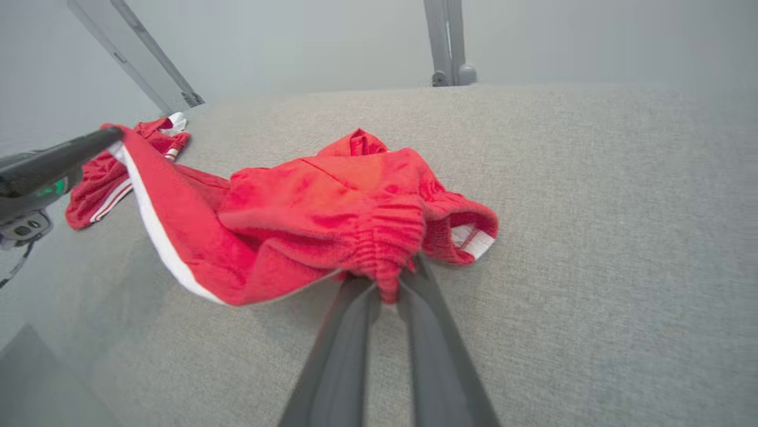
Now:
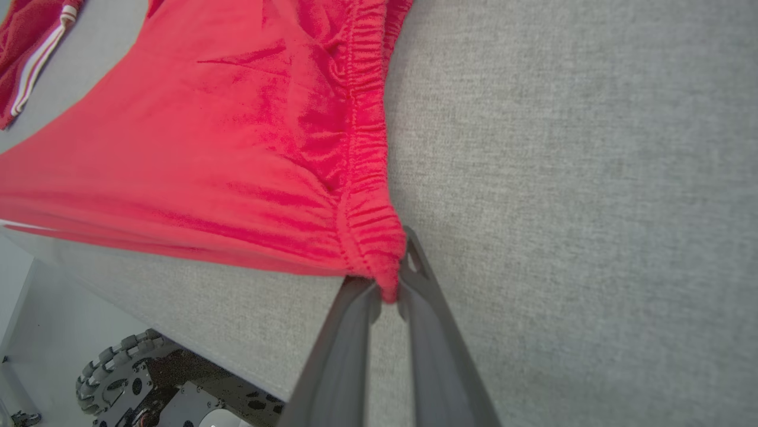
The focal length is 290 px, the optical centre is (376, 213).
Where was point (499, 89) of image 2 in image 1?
[538, 377]
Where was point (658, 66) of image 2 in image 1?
[650, 389]
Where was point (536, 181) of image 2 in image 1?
out of view
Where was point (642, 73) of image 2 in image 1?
[639, 392]
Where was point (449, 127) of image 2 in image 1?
[500, 398]
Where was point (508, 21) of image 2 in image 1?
[544, 319]
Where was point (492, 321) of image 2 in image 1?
out of view
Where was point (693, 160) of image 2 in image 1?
out of view
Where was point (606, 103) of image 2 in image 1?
[615, 411]
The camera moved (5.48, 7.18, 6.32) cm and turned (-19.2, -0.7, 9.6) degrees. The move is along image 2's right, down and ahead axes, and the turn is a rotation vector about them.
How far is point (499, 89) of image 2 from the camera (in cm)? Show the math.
Same point in image 1: (538, 377)
Lens distortion: small
Without the rotation = (538, 377) rotated by (19.2, 0.7, -9.6) degrees = (541, 241)
Parallax in y = 241 − 89 = 152 px
Pixels from centre = 241 − 213 = 28 px
Depth = (focal length × move down − pixels from centre × move ahead) ÷ parallax = (290 × 7.18 − 28 × 6.32) ÷ 152 = (2082.2 − 176.96) ÷ 152 = 1905.24 ÷ 152 = 12.5 cm
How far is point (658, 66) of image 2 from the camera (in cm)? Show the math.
Same point in image 1: (650, 389)
Lens distortion: too large to triangulate
Estimated depth ≈ 10.3 cm
